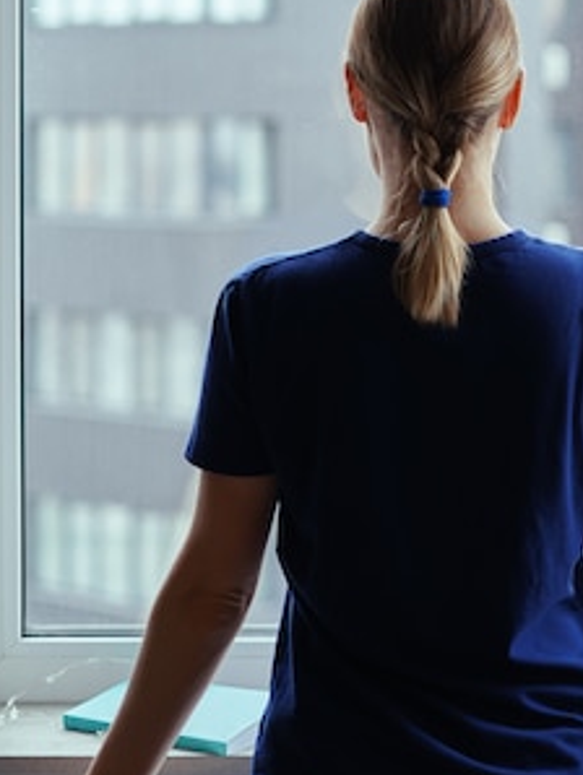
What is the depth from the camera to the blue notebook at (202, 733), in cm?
201.0
